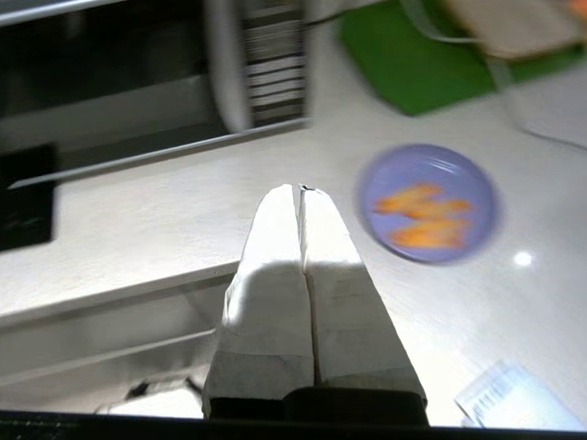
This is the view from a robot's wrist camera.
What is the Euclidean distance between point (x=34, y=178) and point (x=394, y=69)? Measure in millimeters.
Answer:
The distance is about 653 millimeters.
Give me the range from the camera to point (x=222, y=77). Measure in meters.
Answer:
Point (x=222, y=77) sits about 0.513 meters away.
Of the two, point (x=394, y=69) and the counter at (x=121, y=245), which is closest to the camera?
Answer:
The nearer one is the counter at (x=121, y=245).
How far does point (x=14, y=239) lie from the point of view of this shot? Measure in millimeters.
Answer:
I'd say 584 millimeters.
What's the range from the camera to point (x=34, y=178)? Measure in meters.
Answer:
Around 0.564 meters.
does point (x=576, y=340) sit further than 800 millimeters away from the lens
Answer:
No.
